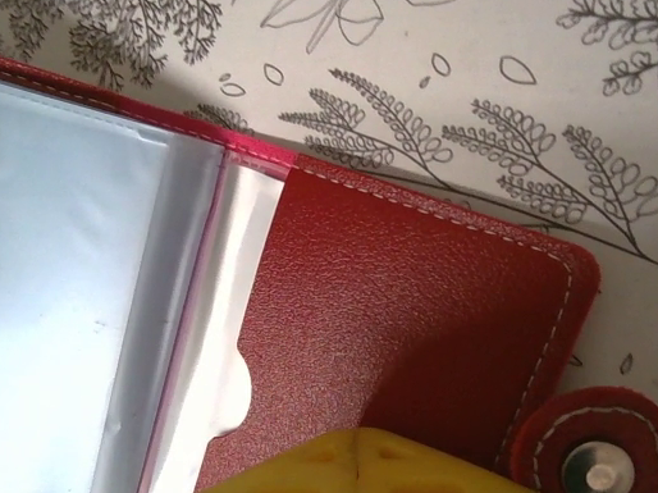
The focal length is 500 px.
Which is further off, pixel [228, 429] or the single metal snap stud at pixel [597, 475]?
Answer: That's pixel [228, 429].
i need the depth for pixel [577, 400]
Round it.
Answer: About 7 centimeters.
Report the depth value at pixel [621, 388]. Round it.
Answer: About 7 centimeters.
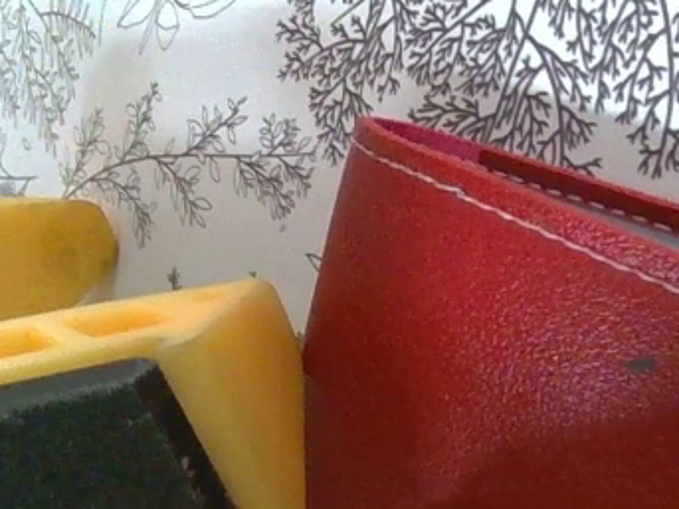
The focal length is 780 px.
Which is further off, the card holder at pixel [616, 416] or pixel [361, 177]?
Answer: That's pixel [361, 177].
i need the depth for pixel [78, 272]
Round it.
Answer: About 18 centimeters.
Report the depth value at pixel [565, 92]. Round it.
Answer: About 10 centimeters.
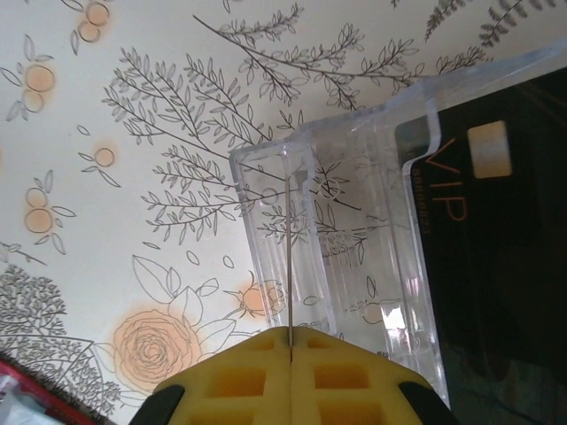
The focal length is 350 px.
i need the depth for pixel [337, 304]
Round it.
Answer: About 15 centimeters.
Report the depth value at pixel [274, 172]. Round it.
Answer: About 14 centimeters.
